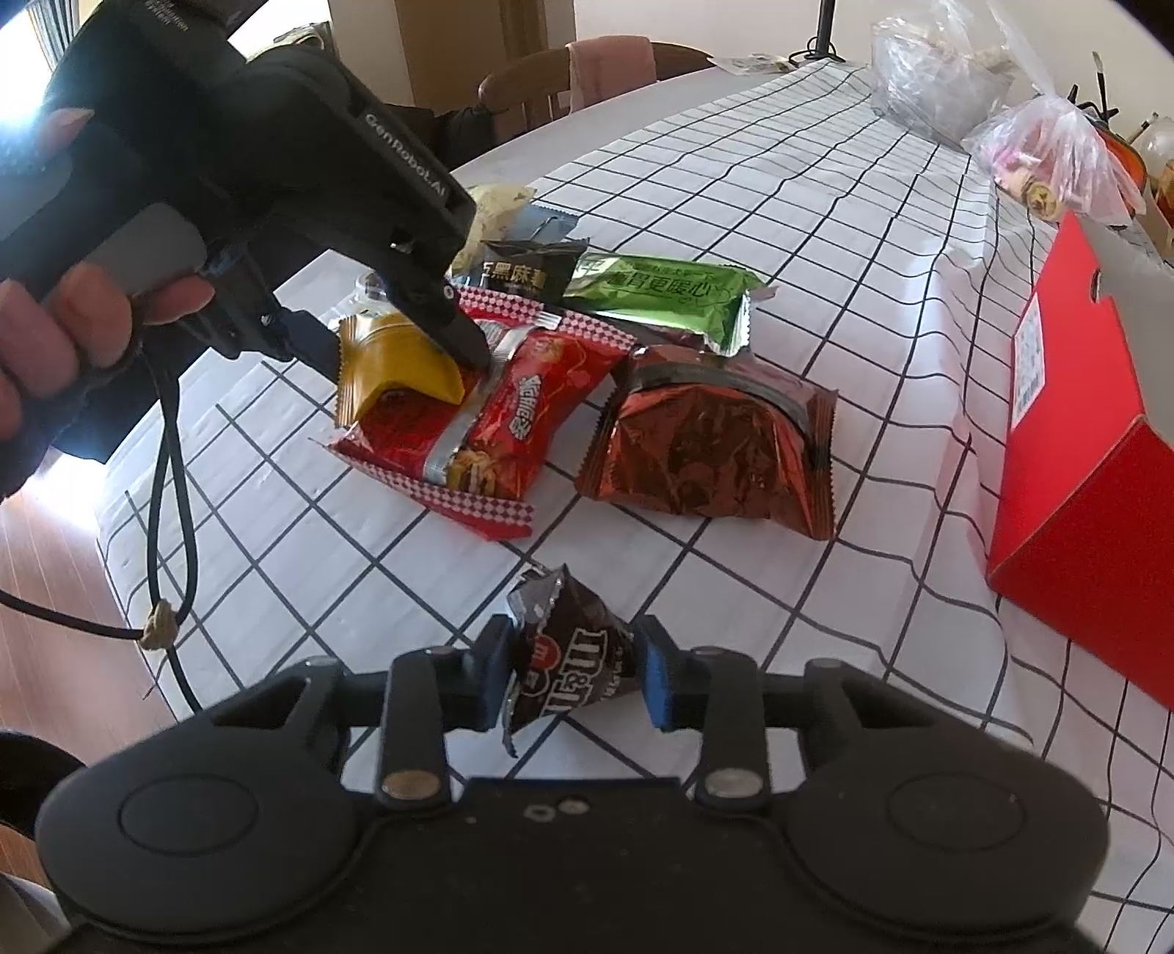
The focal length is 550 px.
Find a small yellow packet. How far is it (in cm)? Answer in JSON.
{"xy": [389, 352], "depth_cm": 19.2}
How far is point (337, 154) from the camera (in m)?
0.10
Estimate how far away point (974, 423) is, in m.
0.23
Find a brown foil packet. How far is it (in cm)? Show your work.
Position in the image: (698, 435)
Edge pixels: (602, 413), (830, 453)
Span in the image = sqrt((830 - 602)^2 + (453 - 413)^2) = 231 px
True span ≈ 8.4 cm
Depth = focal length * true span / span in the image = 550 * 8.4 / 231 = 20.0 cm
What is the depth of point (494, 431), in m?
0.19
